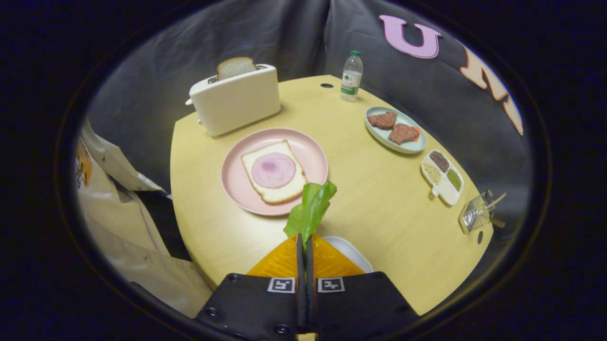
- How far is it from the spot at pixel 341,203 over to the spot at pixel 326,94, in cm?
- around 47.0 cm
- Depth of the spot at pixel 216,252 from the viewer, in cm?
- around 21.1 cm
- Report the depth value at the spot at pixel 341,203. In cm, please.
- around 27.9 cm
- Kindly provide the distance between the spot at pixel 340,279 and the spot at pixel 260,218. In cm, please.
- around 21.6 cm
- which one is more distant the spot at pixel 326,94 or the spot at pixel 340,279
- the spot at pixel 326,94
- How far is it from the spot at pixel 340,177 over to the spot at pixel 216,252, in cm?
- around 29.5 cm
- Which is nearest the camera out of the spot at pixel 340,177 and the spot at pixel 260,218?
- the spot at pixel 260,218
